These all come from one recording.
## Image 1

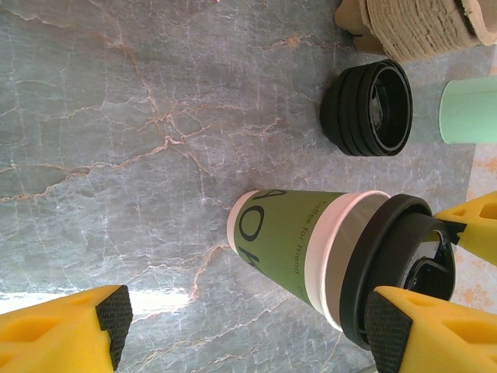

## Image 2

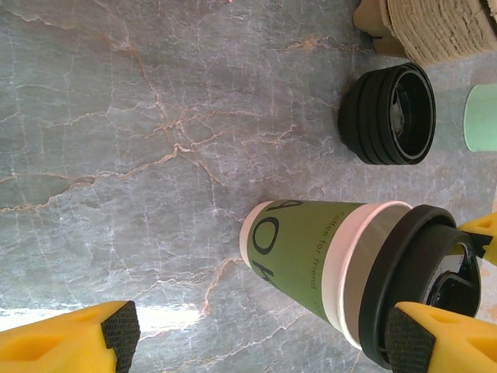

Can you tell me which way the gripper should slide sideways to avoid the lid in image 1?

Left

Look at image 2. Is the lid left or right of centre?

Right

